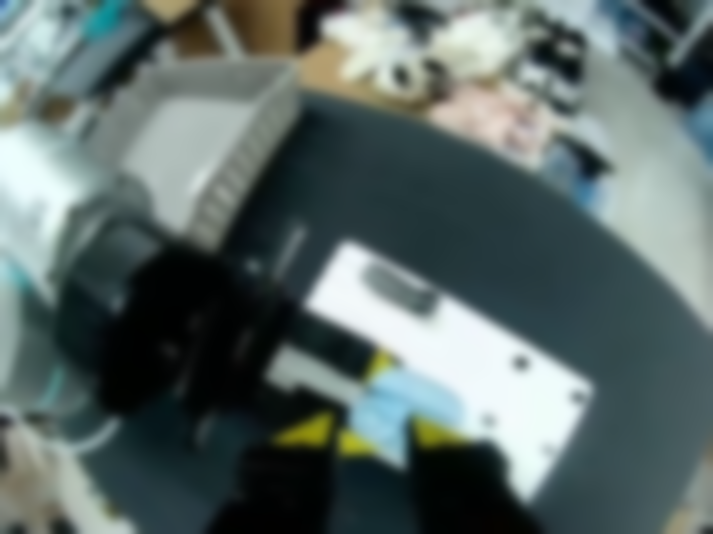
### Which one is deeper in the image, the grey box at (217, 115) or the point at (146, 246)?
the grey box at (217, 115)

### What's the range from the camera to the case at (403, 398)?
12.3 cm

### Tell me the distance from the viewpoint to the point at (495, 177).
29.5 cm

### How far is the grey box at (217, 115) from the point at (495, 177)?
38.0 cm

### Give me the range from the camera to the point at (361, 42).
64.9 cm

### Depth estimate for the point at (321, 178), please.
31.7 cm

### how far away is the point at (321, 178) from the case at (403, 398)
25.5 cm

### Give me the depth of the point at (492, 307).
26.3 cm

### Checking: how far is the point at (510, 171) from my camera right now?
29.5 cm

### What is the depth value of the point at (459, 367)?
24.7 cm

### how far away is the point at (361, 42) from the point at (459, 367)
81.0 cm

